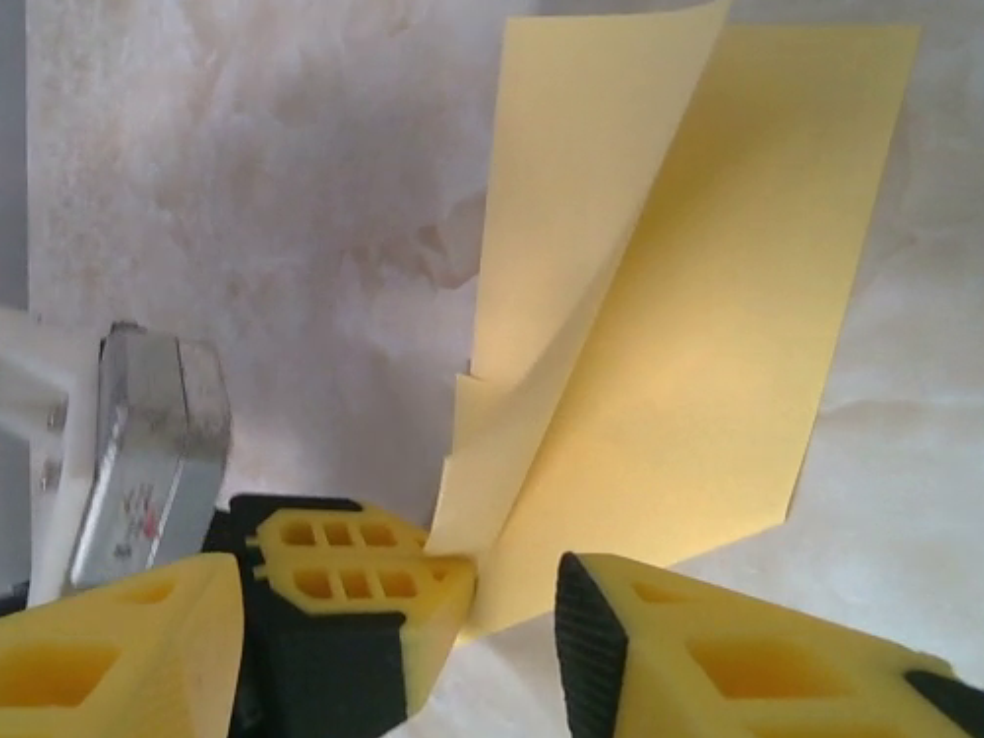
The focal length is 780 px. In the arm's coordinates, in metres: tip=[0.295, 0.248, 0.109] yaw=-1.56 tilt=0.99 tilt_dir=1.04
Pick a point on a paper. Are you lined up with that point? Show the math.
Paper: pixel (672, 451)
Going straight down, the gripper lands at: (797, 472)
Error right in the picture ≈ -0.028 m
Error up in the picture ≈ -0.001 m
Picture right, in the arm's axes = (cos(yaw), sin(yaw)) = (cos(-1.56), sin(-1.56)) = (0.011, -1.000)
Picture up, in the arm's axes = (-sin(yaw), cos(yaw)) = (1.000, 0.011)
Move = error right · picture right + error up · picture up = -0.028 · (0.011, -1.000) + (-0.001) · (1.000, 0.011) = (-0.001, 0.028) m
New position = tip + move = (0.295, 0.248) + (-0.001, 0.028) = (0.294, 0.276) m
Distance to move = √((-0.001)² + 0.028²) = 0.028 m
Lined up (within 0.02 m)? 0.028 ≥ 0.02, so no
